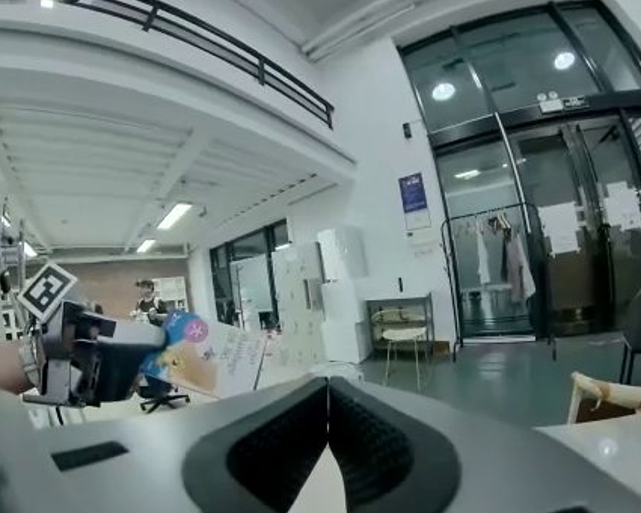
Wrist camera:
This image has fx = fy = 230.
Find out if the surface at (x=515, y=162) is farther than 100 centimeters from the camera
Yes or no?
yes
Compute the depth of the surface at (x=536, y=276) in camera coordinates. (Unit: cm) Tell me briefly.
The camera sees the surface at (x=536, y=276) at a depth of 189 centimeters.
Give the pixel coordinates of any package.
(x=205, y=352)
